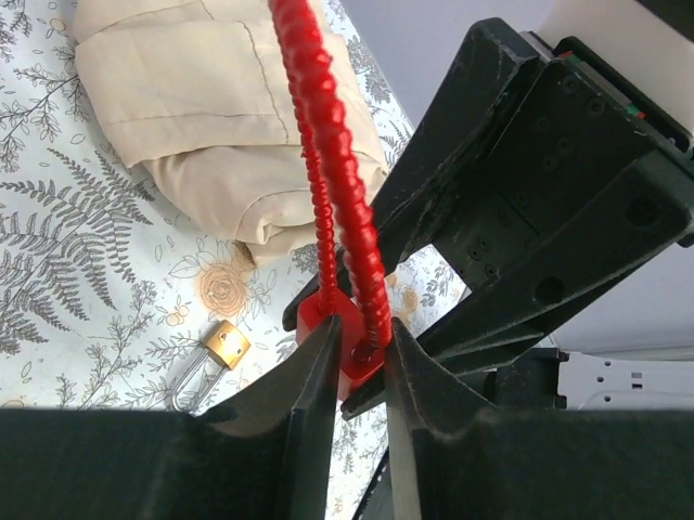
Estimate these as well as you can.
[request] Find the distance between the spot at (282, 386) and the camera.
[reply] 0.089 m from the camera.
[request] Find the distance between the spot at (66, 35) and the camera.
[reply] 0.333 m from the camera.
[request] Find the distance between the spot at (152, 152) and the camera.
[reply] 0.319 m from the camera.
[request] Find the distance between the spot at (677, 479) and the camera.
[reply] 0.030 m from the camera.
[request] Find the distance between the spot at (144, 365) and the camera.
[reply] 0.323 m from the camera.
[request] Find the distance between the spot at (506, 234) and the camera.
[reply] 0.172 m from the camera.
